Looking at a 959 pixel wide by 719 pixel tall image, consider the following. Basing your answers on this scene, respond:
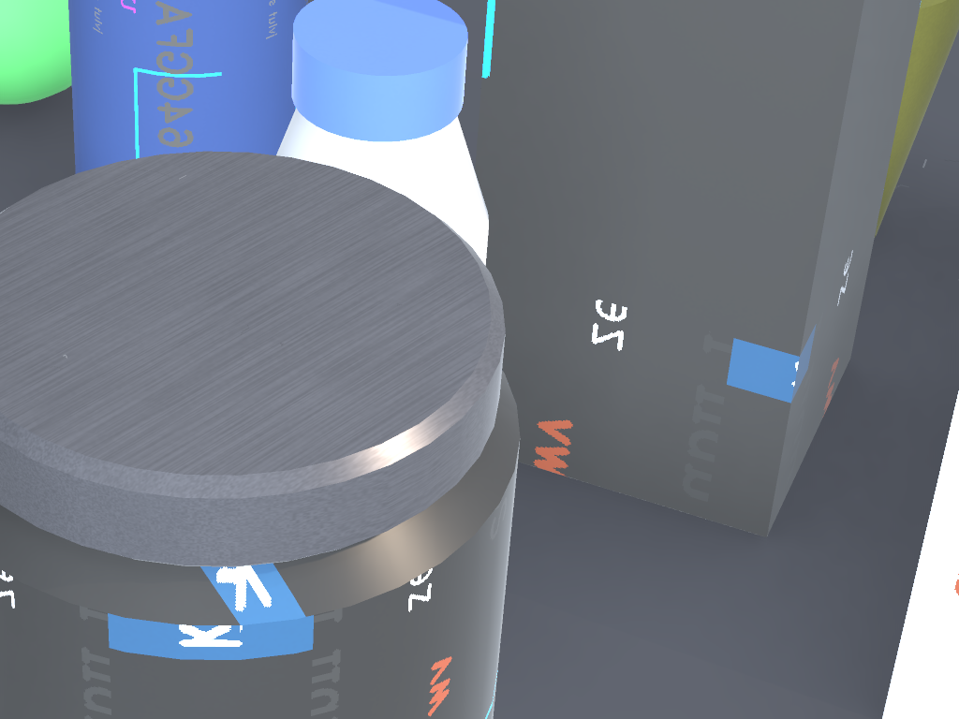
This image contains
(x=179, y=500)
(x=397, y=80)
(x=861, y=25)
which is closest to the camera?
(x=179, y=500)

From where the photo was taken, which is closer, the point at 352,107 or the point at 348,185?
the point at 348,185

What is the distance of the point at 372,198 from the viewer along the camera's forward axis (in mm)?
348

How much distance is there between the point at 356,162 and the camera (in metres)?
0.421

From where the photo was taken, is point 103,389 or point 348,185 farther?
point 348,185

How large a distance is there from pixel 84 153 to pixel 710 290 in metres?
0.157

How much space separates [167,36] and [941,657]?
8.19 inches

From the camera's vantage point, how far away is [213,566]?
0.307 meters

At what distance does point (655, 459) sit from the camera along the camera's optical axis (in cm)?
51.3

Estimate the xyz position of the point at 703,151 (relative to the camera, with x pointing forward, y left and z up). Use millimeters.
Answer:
(466, -42, 39)

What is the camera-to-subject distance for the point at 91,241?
0.335 metres

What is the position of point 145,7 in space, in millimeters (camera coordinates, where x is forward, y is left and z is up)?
(522, 71, 75)

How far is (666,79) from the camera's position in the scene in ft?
1.509

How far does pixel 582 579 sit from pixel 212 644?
0.657 feet

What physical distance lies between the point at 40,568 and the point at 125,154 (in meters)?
0.249

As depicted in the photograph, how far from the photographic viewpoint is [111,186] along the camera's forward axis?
1.134 feet

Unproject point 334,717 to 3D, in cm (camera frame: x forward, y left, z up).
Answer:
(32.1, 1.9, -4.7)

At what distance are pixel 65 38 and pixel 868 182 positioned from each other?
20.8cm

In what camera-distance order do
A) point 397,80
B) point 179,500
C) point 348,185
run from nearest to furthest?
point 179,500
point 348,185
point 397,80

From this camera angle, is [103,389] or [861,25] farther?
[861,25]

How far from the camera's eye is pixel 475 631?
13.25 inches

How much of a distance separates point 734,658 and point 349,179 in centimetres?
17.3

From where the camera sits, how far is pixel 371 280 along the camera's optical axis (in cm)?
33.2
